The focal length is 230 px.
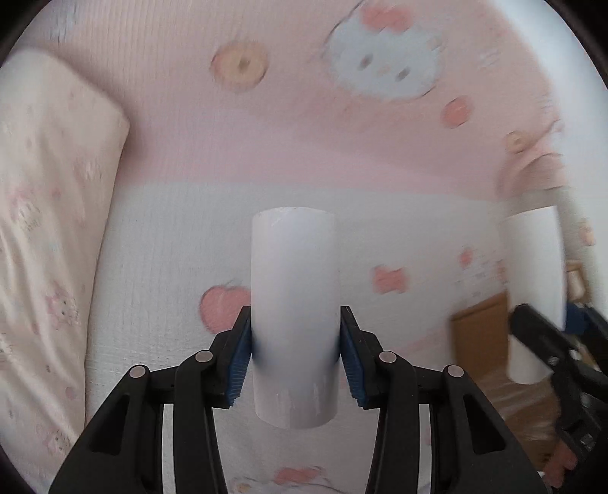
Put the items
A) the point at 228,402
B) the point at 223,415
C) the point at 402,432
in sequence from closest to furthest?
1. the point at 402,432
2. the point at 228,402
3. the point at 223,415

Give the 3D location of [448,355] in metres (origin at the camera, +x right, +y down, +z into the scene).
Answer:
(0.198, 0.136, 0.247)

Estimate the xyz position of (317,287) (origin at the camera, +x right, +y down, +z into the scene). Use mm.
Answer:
(7, 14, 102)

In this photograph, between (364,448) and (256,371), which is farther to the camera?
(364,448)

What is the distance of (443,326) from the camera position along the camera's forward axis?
26.6cm

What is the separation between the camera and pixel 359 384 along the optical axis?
0.07 metres

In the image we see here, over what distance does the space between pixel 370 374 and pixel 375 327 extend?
7.41 inches

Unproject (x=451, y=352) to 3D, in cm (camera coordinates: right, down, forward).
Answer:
(20.4, 13.4, 24.9)

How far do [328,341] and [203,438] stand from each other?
0.228ft

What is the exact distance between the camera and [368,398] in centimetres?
6.5

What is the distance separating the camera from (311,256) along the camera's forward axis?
103mm

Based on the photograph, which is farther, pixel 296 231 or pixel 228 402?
pixel 296 231

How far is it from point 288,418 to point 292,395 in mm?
14

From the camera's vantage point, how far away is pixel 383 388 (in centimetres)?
6.7

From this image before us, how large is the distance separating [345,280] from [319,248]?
168 mm

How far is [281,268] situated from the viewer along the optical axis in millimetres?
101

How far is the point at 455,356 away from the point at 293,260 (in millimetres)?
292

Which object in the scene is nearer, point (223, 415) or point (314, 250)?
point (314, 250)

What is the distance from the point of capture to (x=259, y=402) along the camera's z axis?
0.10 metres

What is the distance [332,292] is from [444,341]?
253mm

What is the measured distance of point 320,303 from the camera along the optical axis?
10.1 cm

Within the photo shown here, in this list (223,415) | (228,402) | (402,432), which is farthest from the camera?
(223,415)

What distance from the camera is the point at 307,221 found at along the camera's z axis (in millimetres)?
104
